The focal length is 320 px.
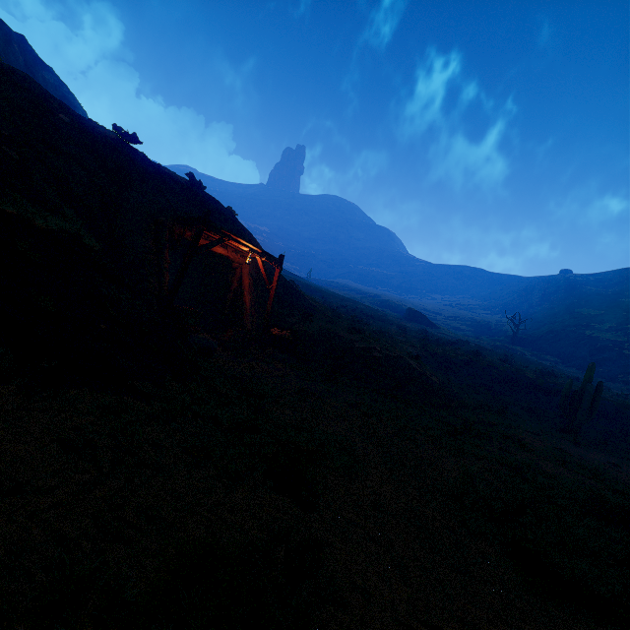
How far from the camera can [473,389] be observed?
22.2 meters

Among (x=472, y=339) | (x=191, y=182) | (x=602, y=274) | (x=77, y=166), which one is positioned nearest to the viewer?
(x=77, y=166)

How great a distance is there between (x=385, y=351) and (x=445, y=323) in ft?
188

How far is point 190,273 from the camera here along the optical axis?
62.8 ft

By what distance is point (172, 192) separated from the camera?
1551 centimetres

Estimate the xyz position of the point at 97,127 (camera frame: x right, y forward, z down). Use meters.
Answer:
(-9.10, 13.21, -7.86)

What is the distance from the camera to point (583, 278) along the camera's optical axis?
257 feet

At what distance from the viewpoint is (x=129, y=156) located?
13664 millimetres

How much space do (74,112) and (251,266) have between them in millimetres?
9954

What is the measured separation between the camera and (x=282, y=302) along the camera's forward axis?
19219 millimetres

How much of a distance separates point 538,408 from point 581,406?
6223mm

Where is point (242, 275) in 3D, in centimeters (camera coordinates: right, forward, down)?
(-378, 1647, -208)

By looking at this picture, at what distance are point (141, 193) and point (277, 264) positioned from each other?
6.28 m

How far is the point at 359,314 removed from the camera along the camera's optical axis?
41.2m

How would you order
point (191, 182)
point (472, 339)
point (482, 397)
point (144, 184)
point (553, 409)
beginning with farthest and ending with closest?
point (472, 339) > point (553, 409) > point (482, 397) > point (191, 182) > point (144, 184)

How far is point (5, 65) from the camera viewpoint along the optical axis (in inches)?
445

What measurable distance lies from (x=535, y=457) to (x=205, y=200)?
1877 cm

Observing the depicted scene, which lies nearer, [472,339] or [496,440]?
[496,440]

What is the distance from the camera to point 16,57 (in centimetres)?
3020

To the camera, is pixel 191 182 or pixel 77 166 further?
pixel 191 182

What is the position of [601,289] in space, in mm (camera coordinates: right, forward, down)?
(63993, 70250, -5598)

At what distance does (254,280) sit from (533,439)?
48.1 feet

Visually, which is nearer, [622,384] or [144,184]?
[144,184]
